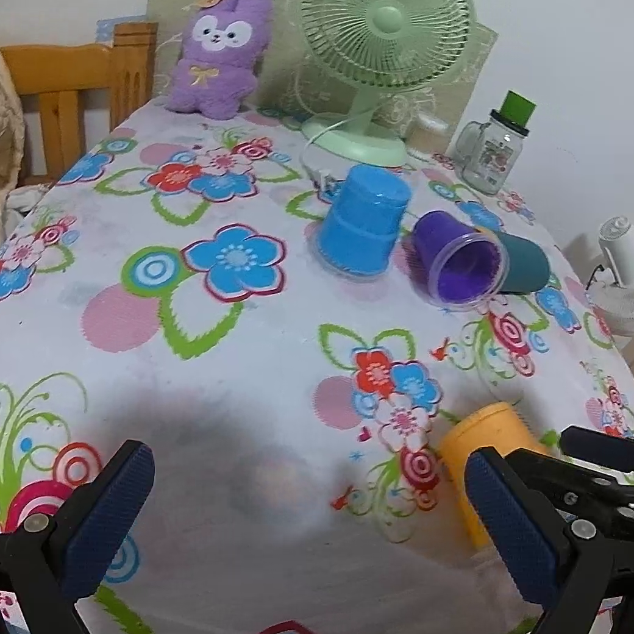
If an object at the centre and the green lid were listed from right to left, would the green lid be listed after or before the centre object?
Before
Which border of the frame, right or left, lies furthest from the green lid?
Left
Loading items starting from the right side of the image, is the blue cup at 361,225 loaded before or after the purple plush toy?
Before
To tow the purple cup at 466,264 farther from the purple plush toy, which way should the robot drag it, right or left?
Right
To shift a digital zoom from framing the blue cup at 361,225 to framing the purple cup at 466,264, which horizontal direction must the view pan in the image, left or right?
Right
